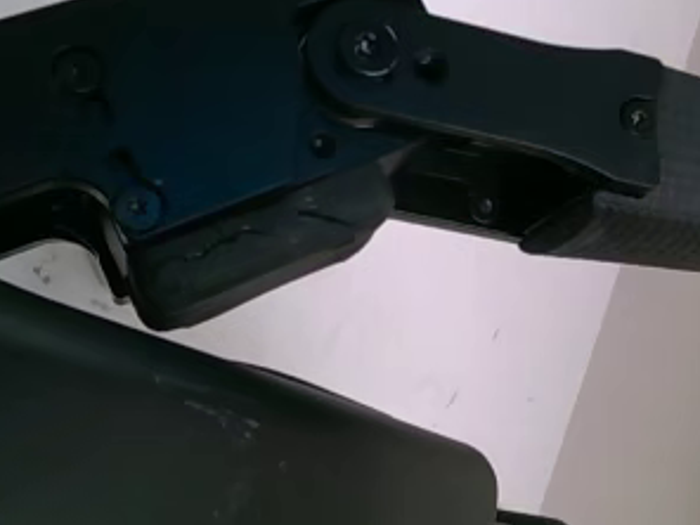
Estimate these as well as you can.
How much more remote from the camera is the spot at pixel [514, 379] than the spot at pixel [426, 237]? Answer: About 144 mm
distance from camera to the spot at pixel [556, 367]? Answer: About 646 mm
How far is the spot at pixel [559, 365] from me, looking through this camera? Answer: About 650 mm
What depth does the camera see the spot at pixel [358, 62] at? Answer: About 88 mm
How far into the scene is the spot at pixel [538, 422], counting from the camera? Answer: About 645 mm
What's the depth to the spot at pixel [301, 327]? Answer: About 365 mm
